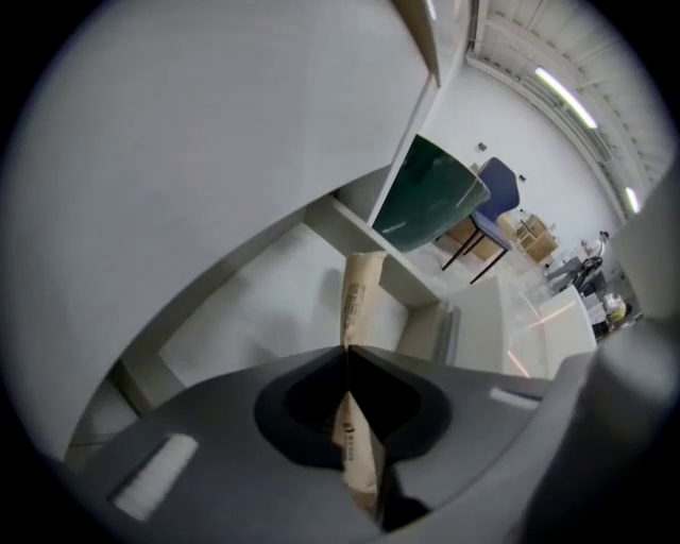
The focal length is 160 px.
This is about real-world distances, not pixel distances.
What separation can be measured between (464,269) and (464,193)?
3.836ft

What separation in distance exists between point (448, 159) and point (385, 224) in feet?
0.877

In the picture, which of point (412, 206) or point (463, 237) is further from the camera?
point (463, 237)

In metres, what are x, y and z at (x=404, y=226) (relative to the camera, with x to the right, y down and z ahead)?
(0.187, -0.135, 0.473)

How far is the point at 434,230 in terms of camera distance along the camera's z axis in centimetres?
48.2

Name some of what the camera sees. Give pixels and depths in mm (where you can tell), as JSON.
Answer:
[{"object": "packet", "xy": [359, 304], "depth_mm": 116}, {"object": "white drawer floor", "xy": [266, 312]}]

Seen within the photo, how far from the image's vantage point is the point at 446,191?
31.6 centimetres

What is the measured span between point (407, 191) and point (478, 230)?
2.702 ft

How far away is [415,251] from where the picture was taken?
1124 millimetres

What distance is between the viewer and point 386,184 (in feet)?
0.508

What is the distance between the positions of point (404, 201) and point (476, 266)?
1445mm

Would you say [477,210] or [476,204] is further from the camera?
[477,210]

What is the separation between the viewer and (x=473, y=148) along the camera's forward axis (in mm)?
2201

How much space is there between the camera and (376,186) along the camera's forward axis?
0.158 m

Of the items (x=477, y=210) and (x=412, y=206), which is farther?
(x=477, y=210)

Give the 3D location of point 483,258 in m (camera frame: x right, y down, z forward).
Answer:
(1.477, -0.121, 1.376)

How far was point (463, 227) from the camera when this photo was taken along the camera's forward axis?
1.302 m

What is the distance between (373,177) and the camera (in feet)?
0.505
